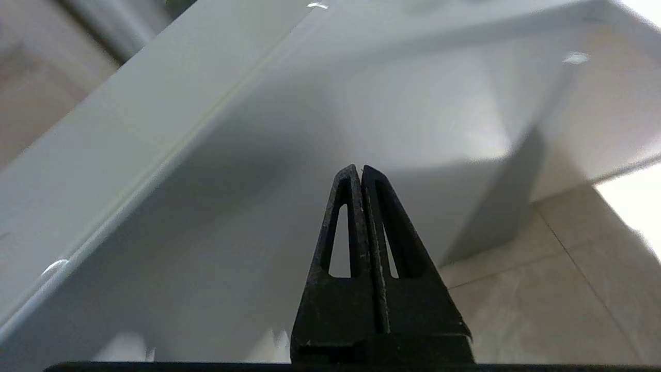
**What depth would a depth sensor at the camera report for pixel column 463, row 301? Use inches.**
41.1 inches

